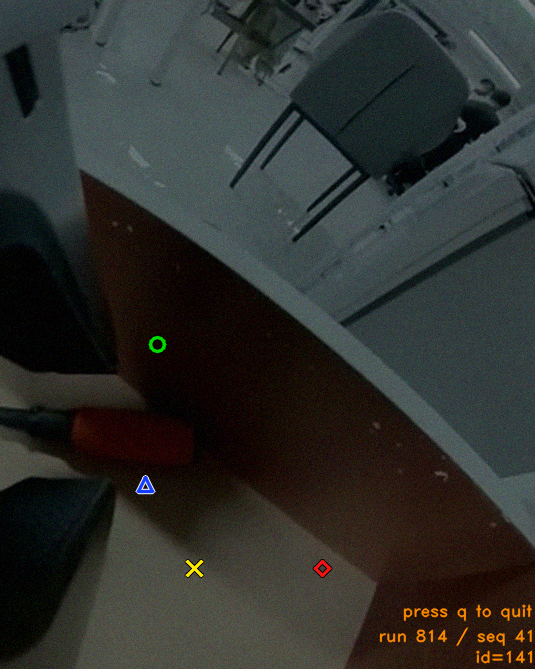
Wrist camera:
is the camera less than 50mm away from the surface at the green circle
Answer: no
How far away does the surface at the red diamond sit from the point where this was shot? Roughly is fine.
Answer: It's 125mm away.
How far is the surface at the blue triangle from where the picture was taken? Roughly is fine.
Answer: I'd estimate 121mm.
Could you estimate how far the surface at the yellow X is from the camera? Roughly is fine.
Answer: That's 105mm.
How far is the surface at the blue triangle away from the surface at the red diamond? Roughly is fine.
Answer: The distance is about 100mm.
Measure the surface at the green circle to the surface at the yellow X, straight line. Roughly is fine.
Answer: Roughly 98mm in a straight line.
